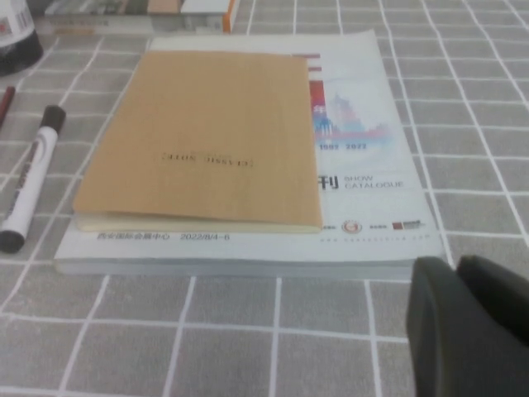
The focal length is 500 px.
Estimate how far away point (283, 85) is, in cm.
40.5
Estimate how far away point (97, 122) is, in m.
0.40
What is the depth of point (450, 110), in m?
0.41
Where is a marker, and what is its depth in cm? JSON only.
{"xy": [15, 225], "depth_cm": 29.9}
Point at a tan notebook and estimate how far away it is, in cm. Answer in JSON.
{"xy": [207, 149], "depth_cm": 33.2}
